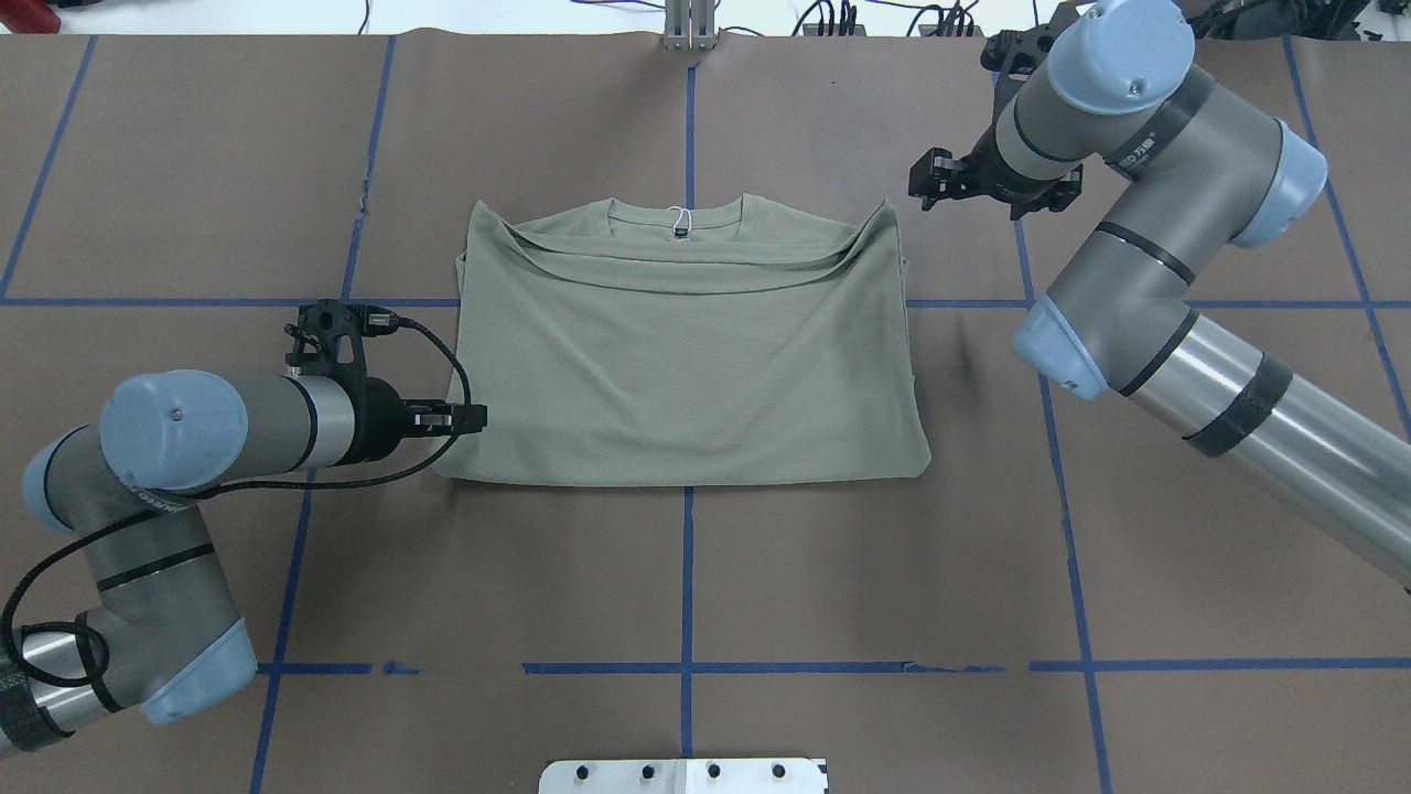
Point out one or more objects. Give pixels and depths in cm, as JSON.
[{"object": "aluminium frame post", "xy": [689, 24], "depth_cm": 99.1}, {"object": "red cylinder bottle", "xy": [21, 17], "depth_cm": 112.2}]
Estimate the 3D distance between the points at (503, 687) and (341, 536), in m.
0.231
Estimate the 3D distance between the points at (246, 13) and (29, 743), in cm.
110.9
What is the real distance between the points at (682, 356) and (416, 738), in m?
0.463
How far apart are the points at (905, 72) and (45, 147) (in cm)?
110.0
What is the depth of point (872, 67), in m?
1.027
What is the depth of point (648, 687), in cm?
75.3
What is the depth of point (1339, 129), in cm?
99.7
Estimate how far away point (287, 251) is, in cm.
92.2
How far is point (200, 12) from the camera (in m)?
1.189
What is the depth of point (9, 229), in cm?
92.5
